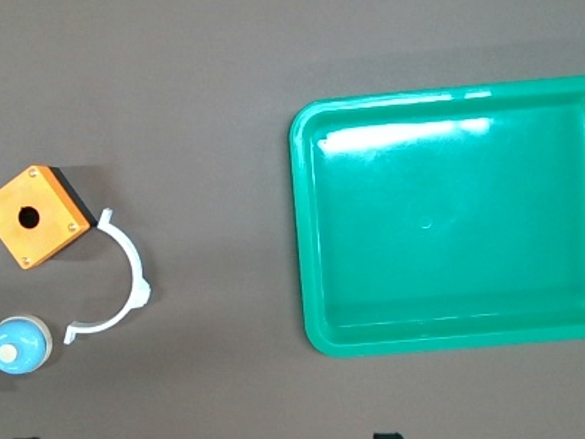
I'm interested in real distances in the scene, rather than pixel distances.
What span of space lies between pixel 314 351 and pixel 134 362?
19.8 centimetres

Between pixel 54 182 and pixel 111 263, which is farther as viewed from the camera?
pixel 111 263

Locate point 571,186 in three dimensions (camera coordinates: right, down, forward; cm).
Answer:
(28.8, -3.3, 60.8)

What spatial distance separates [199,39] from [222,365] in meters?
0.35

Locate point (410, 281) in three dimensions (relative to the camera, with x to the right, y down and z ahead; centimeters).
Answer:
(12.4, 6.6, 60.8)

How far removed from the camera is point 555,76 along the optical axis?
602 millimetres

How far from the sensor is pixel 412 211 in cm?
60.3

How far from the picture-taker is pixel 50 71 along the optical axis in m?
0.58

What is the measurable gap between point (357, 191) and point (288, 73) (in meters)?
0.14

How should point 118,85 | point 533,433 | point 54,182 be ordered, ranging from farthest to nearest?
point 533,433
point 118,85
point 54,182

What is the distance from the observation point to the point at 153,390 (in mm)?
604

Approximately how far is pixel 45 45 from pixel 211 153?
0.680ft

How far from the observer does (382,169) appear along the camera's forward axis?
59.9 cm

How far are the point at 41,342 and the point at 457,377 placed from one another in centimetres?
45.0

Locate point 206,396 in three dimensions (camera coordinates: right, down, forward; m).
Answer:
(-0.095, 0.195, 0.607)

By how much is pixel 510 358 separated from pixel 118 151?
475mm

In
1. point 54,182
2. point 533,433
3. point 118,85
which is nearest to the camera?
point 54,182

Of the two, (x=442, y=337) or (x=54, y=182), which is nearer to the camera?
(x=54, y=182)

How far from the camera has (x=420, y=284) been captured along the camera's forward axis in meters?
0.61

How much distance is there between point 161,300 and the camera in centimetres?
59.8

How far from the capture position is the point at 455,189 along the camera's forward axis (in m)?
0.60

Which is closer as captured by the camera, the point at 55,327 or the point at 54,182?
the point at 54,182

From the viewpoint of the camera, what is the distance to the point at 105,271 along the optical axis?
59.3cm
